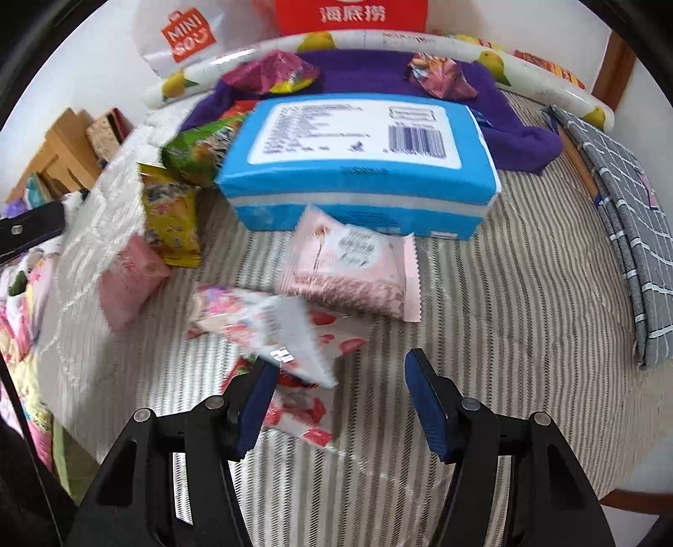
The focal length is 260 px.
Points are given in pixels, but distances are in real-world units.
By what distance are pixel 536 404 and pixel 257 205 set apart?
0.216 metres

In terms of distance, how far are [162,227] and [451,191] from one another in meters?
0.188

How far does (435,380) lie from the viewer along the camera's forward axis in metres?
0.088

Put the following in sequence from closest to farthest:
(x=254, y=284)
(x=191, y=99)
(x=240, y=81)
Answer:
(x=254, y=284) → (x=240, y=81) → (x=191, y=99)

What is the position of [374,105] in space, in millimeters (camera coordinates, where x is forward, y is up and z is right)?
(134, 114, 20)

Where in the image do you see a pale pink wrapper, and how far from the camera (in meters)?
(349, 269), 0.139 meters

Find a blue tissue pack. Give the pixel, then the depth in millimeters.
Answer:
[358,160], 117 millimeters

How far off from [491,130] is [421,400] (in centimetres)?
20.4

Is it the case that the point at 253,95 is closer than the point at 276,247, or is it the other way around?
the point at 276,247

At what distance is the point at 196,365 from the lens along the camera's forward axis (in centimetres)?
14.2

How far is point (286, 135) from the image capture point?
0.422 ft

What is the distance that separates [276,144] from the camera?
0.415 feet

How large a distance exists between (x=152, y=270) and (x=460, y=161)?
21.1cm

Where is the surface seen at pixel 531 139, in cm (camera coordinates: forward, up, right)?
(15.2, 12.6, 16.4)

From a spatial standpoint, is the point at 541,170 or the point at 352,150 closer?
the point at 352,150

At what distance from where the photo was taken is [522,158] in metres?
0.167

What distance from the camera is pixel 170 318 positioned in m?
0.155

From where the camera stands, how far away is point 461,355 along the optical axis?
134 millimetres

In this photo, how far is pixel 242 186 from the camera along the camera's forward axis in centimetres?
13.0
